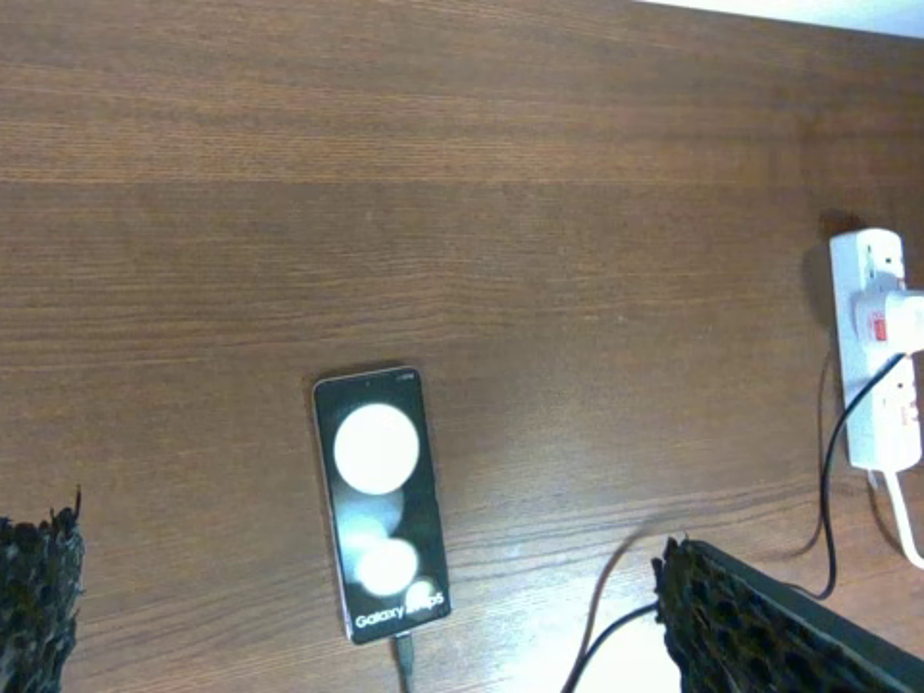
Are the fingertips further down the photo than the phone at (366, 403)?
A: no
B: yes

B: yes

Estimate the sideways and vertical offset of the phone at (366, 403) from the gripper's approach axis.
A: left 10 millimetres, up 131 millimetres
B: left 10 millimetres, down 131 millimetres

B: left 10 millimetres, down 131 millimetres

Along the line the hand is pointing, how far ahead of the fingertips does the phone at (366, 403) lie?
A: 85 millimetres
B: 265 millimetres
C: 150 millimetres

B: 265 millimetres

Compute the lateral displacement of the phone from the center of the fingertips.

Left 10 millimetres.

